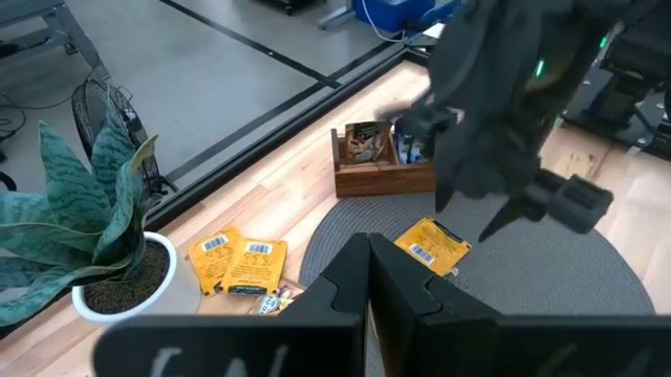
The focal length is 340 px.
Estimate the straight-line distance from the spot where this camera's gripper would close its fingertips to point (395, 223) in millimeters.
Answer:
332

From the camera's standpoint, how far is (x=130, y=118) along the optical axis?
4.041 feet

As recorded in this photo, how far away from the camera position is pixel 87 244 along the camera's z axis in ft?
0.810

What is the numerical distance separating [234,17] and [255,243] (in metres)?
3.000

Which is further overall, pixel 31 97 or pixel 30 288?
pixel 31 97

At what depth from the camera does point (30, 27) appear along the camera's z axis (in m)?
2.174

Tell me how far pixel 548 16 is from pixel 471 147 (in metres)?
0.086

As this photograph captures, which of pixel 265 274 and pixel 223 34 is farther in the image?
pixel 223 34

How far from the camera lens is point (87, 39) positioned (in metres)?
2.156

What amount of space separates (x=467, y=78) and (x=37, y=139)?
240.7 cm

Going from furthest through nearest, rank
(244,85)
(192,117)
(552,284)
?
(244,85), (192,117), (552,284)

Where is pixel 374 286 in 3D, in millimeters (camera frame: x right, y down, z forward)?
(10, 25, 89)

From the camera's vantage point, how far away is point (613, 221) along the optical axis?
42.6 centimetres

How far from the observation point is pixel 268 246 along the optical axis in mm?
413

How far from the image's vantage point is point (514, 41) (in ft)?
0.594

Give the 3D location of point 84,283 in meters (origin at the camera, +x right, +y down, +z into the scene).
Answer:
(-0.206, 0.074, 0.272)

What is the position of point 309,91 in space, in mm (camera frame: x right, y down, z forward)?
(-177, -624, 2115)

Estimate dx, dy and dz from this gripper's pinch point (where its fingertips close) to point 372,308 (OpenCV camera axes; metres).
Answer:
(-0.001, 0.013, -0.016)

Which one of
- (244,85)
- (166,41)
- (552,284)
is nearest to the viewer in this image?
(552,284)

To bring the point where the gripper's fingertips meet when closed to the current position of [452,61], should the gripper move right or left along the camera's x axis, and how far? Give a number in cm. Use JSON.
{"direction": "right", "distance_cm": 5.9}

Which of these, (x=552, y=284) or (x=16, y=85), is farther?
(x=16, y=85)

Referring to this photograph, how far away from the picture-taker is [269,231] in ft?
1.428

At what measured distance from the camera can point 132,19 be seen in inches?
114.36

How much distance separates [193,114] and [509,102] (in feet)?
6.855

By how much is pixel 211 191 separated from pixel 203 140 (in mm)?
1498

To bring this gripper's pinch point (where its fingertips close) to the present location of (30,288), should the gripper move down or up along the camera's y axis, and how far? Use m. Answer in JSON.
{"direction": "down", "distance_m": 0.037}

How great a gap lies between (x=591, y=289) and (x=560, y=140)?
0.254m
